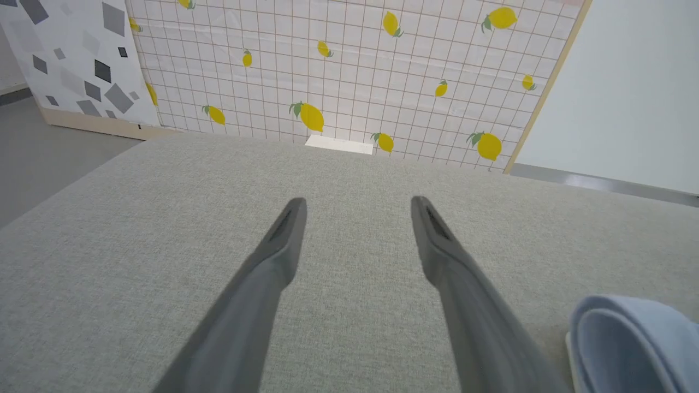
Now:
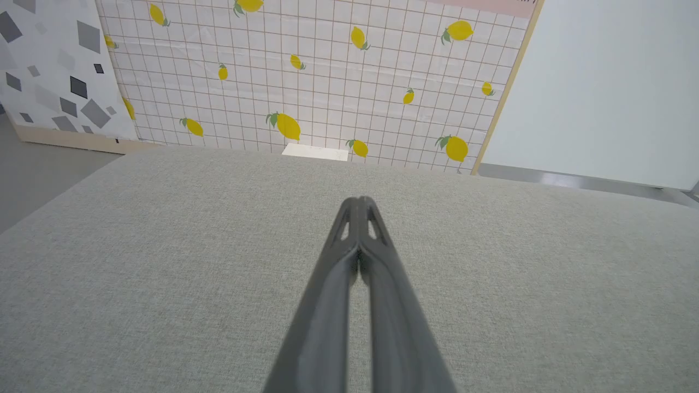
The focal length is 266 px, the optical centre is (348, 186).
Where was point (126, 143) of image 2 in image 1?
[148, 129]
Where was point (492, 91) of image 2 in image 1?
[533, 86]
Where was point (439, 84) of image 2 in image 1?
[475, 76]
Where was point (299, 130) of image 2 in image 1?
[323, 121]
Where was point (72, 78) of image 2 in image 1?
[96, 62]
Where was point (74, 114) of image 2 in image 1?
[98, 99]
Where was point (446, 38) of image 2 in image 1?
[487, 26]
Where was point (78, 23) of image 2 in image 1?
[104, 4]
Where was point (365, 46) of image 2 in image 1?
[397, 32]
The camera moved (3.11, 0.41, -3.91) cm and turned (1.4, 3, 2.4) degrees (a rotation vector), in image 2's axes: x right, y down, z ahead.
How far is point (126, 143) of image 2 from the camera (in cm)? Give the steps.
In image 1: (148, 129)
Lens distortion: small
Corrected for the turn = (148, 129) rotated by (-1.4, -3, -2.4) degrees = (124, 143)
Parallax in x = 124 - 126 = -2 px, too small to triangulate
Depth by eye ≈ 102.8 cm
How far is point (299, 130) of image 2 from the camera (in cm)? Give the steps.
In image 1: (323, 121)
Lens distortion: small
Corrected for the turn = (323, 121) rotated by (-1.4, -3, -2.4) degrees = (306, 129)
Parallax in x = 306 - 299 = 7 px, too small to triangulate
Depth by eye ≈ 94.3 cm
